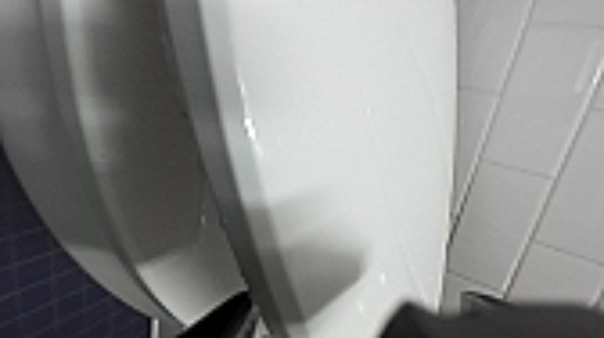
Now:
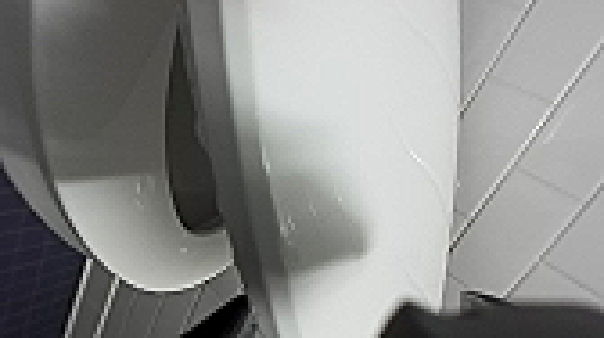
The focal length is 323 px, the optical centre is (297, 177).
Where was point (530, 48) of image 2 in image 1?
out of view
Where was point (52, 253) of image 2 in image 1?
[118, 319]
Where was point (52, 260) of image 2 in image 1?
[120, 326]
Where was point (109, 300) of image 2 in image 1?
out of view
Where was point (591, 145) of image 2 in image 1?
out of view
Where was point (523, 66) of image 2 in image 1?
out of view
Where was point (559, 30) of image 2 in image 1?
out of view
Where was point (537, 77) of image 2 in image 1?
out of view
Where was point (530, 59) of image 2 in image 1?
out of view
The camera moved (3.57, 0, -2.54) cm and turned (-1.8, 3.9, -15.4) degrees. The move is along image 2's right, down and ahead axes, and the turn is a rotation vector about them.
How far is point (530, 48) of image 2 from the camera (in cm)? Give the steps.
Match in image 1: out of view, so can't triangulate
Estimated depth ≈ 33.1 cm
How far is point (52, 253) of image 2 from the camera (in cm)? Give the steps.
Match in image 1: (118, 319)
Lens distortion: small
Corrected for the turn = (118, 319) rotated by (1.8, -3.9, 15.4) degrees = (59, 256)
Shift in x = 59 − 52 = 7 px, too small to triangulate
Estimated depth ≈ 72.4 cm
